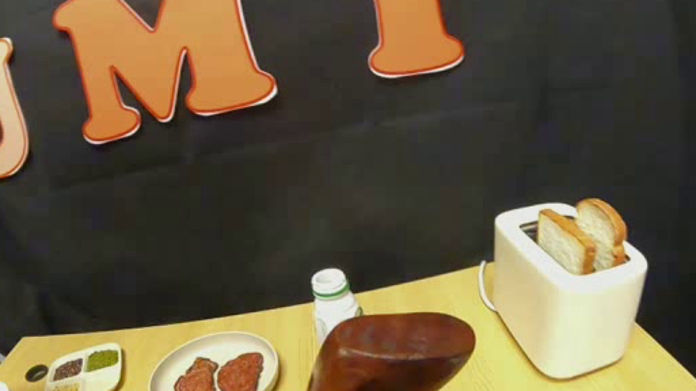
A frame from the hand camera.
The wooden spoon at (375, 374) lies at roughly 3.0 in from the camera.
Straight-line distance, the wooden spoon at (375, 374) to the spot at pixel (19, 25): 37.2 in.
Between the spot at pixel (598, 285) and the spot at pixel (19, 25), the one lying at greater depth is the spot at pixel (19, 25).
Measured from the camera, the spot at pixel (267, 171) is 29.7 in away.
